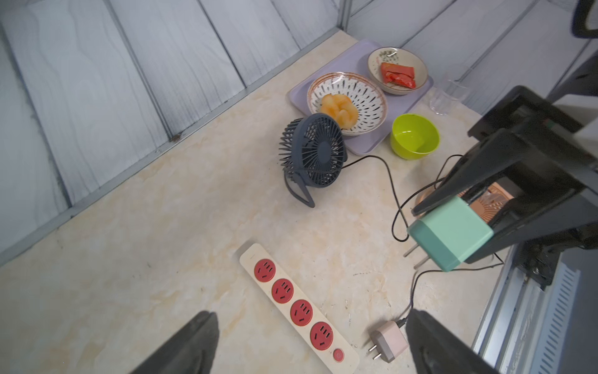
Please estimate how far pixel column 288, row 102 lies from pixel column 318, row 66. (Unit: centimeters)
Approximately 16.4 cm.

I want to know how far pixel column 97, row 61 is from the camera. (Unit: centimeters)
Its depth is about 33.8 cm.

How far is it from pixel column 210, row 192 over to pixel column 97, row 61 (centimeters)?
Best guess: 26.0 cm.

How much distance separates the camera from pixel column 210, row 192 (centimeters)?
Looks like 43.9 cm.

